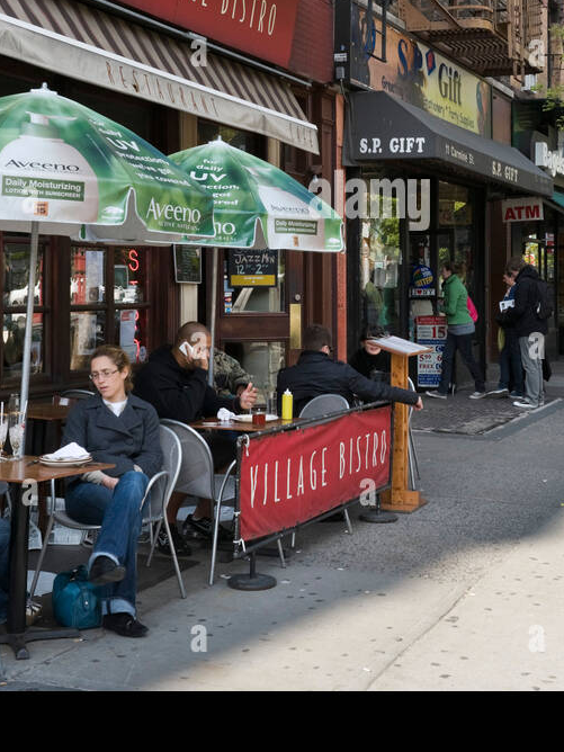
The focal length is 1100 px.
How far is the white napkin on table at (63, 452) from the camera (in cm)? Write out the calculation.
Edges: (41, 457), (90, 457)
Real span: about 25.1 cm
Span in pixels = 90 - 41 = 49 px
Depth = focal length * real span / span in pixels = 1100 * 25.1 / 49 = 563.5 cm
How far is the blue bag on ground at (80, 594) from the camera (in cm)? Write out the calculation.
Edges: (79, 565), (79, 630)
Real span: about 32.4 cm
Span in pixels = 630 - 565 = 65 px
Depth = focal length * real span / span in pixels = 1100 * 32.4 / 65 = 548.3 cm
